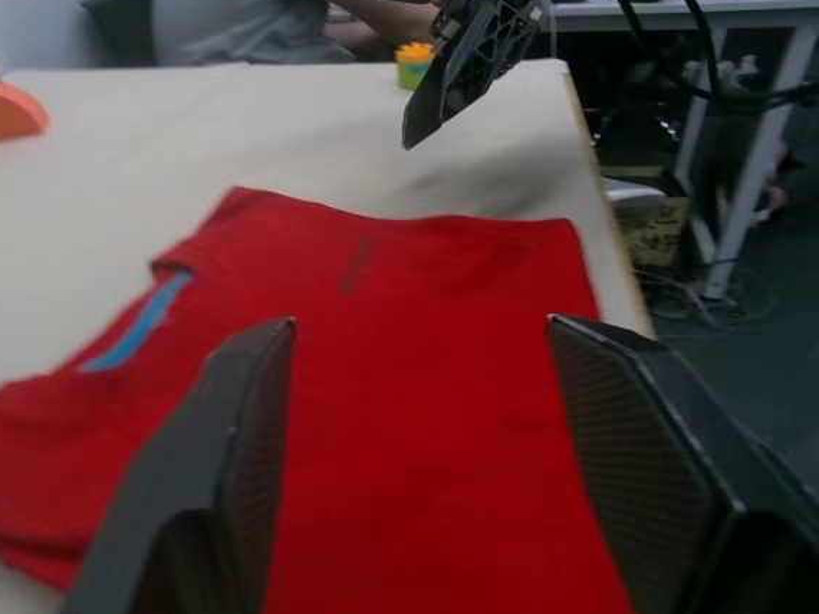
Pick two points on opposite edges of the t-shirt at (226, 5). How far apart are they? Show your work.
Physical span: about 29.7 cm
Opposite edges: (154, 5), (326, 5)
Span in the image = 326 - 154 = 172 px
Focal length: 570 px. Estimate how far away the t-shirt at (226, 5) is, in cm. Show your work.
Depth = focal length * physical span / span in the image = 570 * 29.7 / 172 = 98.4 cm
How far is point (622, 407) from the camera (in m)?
0.072
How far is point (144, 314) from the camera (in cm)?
28.7
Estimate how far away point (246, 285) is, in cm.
30.6
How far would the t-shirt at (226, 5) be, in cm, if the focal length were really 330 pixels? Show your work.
Depth = focal length * physical span / span in the image = 330 * 29.7 / 172 = 57.0 cm
